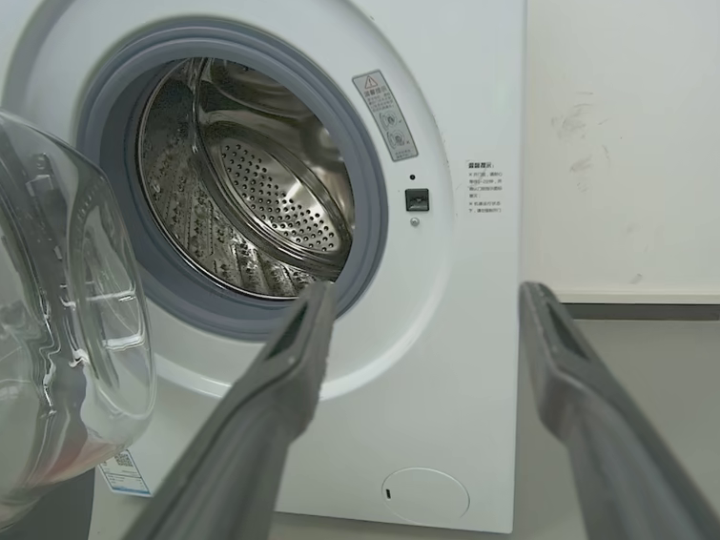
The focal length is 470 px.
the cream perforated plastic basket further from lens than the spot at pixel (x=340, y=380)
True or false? Not in this picture.
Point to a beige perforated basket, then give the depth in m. Not in view.
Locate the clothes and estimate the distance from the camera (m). Not in view.
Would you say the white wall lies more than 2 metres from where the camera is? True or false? False.
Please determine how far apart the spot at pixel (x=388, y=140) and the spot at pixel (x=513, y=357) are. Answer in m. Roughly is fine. Approximately 0.25 metres.
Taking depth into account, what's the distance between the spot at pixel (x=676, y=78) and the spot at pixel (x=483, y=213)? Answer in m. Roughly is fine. Approximately 0.69 metres.
